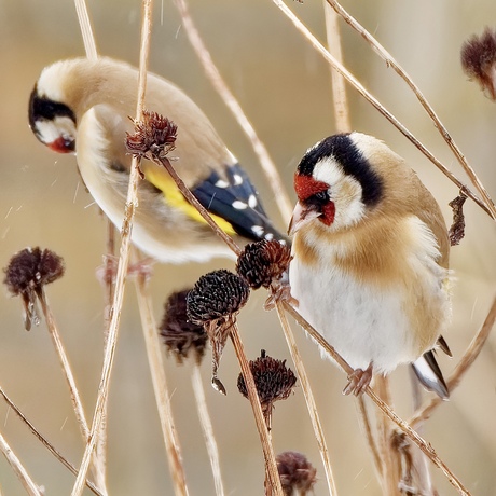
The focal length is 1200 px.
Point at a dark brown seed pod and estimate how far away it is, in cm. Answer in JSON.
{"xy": [217, 311], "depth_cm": 37.5}
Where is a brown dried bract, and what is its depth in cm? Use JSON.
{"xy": [181, 329], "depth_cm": 47.1}
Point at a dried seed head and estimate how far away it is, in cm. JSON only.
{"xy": [31, 277], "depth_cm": 46.3}
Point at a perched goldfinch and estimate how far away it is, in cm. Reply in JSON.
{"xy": [371, 260], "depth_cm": 46.7}
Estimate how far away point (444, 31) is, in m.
0.602
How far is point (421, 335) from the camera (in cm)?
47.4
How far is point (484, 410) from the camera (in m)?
0.618
